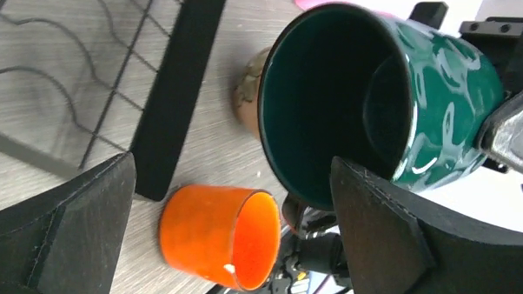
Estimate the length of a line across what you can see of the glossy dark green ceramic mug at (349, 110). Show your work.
Actual size ≈ 9.2 cm
Edges: (260, 87), (473, 143)
Size in pixels = √((473 − 260)² + (143 − 87)²) = 220 px
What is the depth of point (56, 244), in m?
0.085
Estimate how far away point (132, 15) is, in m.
0.321
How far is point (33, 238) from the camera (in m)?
0.076
